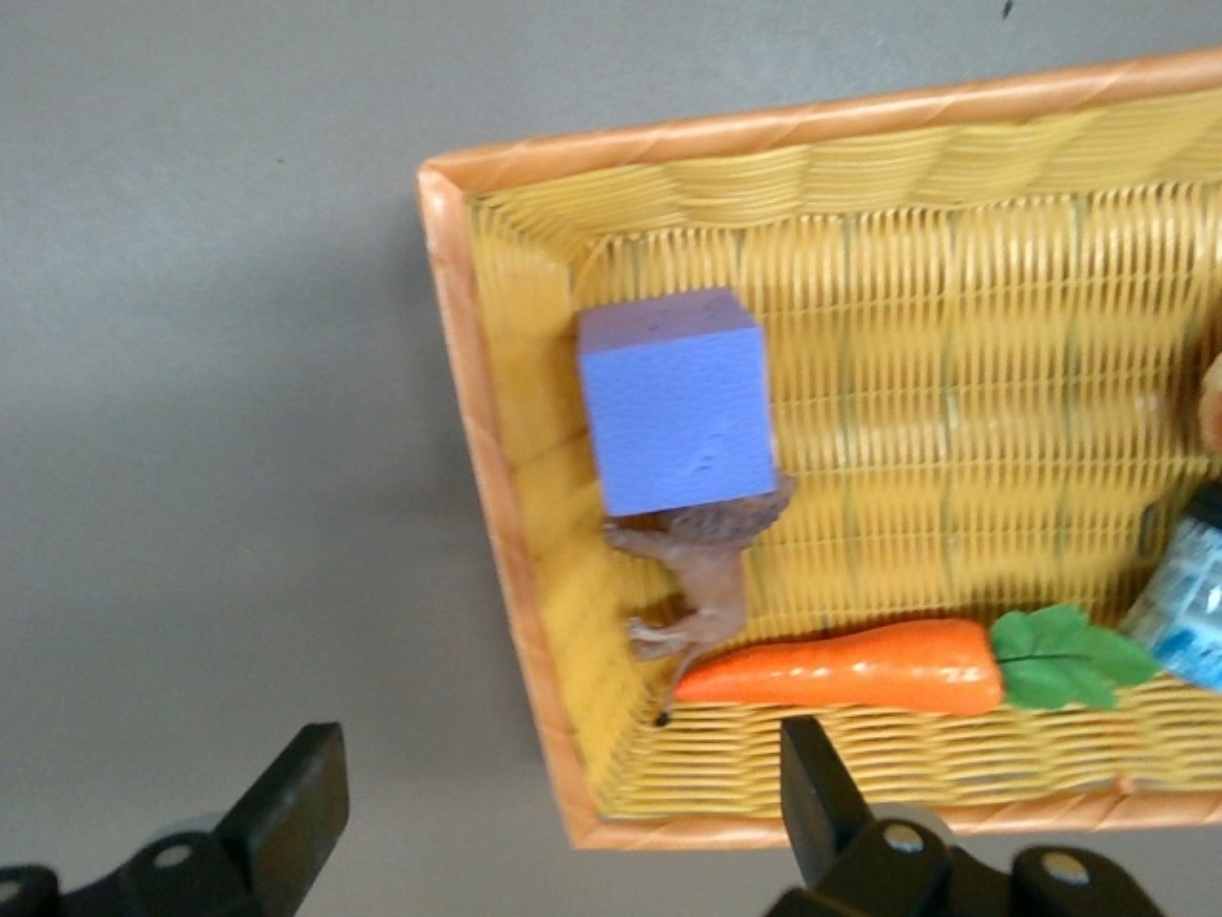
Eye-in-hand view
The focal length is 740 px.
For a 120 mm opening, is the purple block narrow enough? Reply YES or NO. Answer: YES
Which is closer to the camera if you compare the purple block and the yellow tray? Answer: The purple block
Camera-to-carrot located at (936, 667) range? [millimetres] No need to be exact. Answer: About 314 mm
